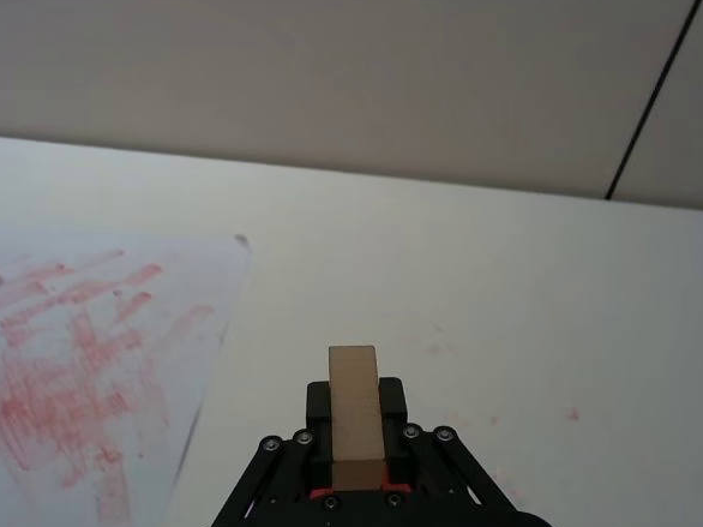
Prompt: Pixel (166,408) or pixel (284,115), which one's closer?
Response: pixel (166,408)

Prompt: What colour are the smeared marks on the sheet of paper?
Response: Red

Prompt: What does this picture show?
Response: A black gripper holds a small rectangular block above a white surface, with a marked sheet of paper lying to the left.

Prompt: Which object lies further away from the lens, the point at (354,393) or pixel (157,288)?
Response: pixel (157,288)

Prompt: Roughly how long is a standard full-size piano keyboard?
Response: A standard full-size piano keyboard is a little over 1.2 metres long.

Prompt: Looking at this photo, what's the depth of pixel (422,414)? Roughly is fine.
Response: about 26 cm

